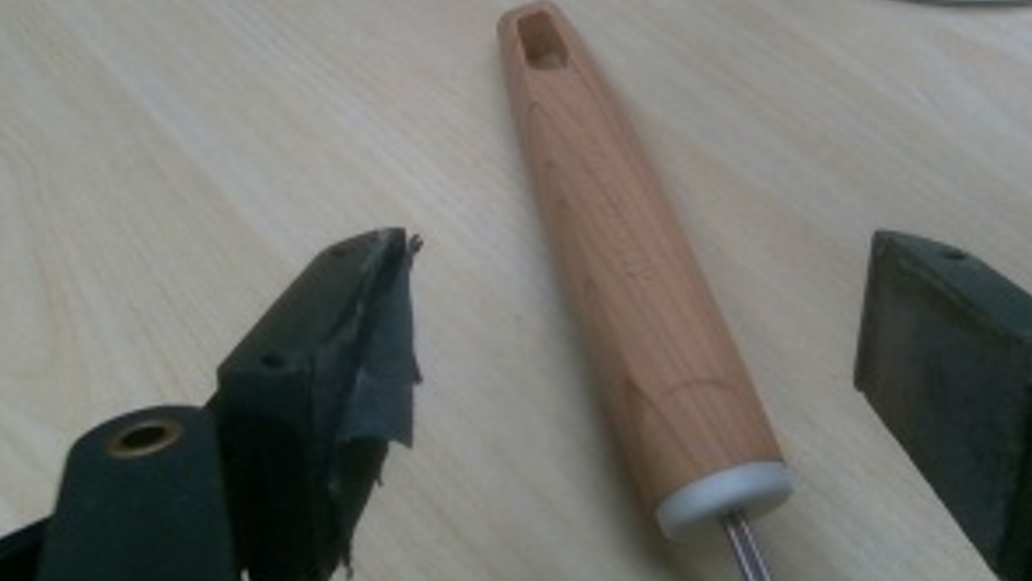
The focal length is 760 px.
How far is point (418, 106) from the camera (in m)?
0.18
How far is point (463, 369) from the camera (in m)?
0.14
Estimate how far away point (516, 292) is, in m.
0.15
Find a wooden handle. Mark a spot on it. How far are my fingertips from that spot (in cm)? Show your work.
Where the fingertips would meet: pixel (625, 271), depth ≈ 11.2 cm
Wooden handle: pixel (620, 257), depth ≈ 13.0 cm
Ahead = object depth - fingertip depth = 13.0 - 11.2 = 1.8 cm
Right of the fingertips ≈ 0.1 cm
Down from the fingertips ≈ -0.1 cm
Distance = sqrt(ahead^2 + right^2 + down^2) = sqrt(1.8^2 + 0.1^2 + (-0.1)^2) = 1.8 cm
